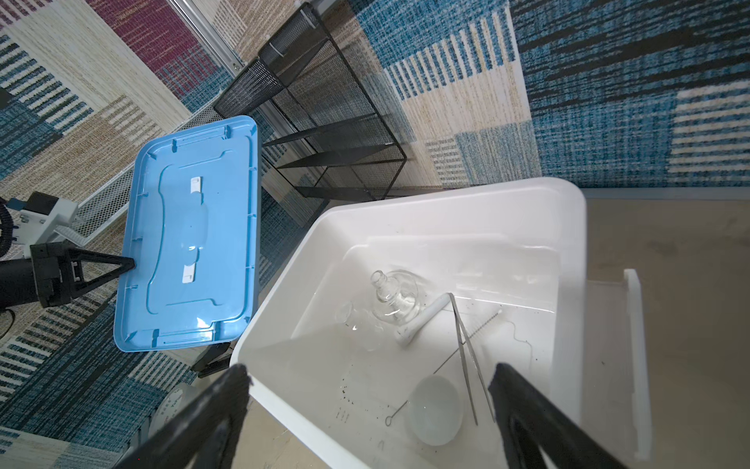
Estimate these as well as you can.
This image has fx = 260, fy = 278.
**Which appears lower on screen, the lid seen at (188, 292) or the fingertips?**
the fingertips

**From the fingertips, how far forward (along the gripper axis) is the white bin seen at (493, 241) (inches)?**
7.5

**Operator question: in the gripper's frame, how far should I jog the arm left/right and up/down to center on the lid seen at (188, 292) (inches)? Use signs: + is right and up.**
[-10.7, -6.6]

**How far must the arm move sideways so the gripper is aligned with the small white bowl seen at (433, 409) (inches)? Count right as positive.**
3.0

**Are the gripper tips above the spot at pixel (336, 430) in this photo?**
yes

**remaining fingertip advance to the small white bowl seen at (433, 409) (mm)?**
126

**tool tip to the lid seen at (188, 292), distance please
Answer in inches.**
16.2

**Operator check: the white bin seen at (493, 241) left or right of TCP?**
right

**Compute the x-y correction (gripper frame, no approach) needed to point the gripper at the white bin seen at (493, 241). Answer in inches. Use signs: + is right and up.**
[5.4, -2.0]

